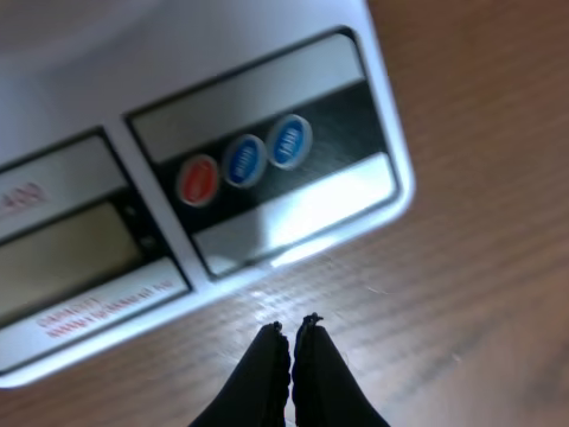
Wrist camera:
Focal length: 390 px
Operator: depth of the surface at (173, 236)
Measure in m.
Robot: ~0.115 m
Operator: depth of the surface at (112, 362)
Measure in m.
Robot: ~0.138 m
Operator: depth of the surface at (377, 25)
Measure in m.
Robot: ~0.127 m
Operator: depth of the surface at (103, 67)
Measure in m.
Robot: ~0.099 m
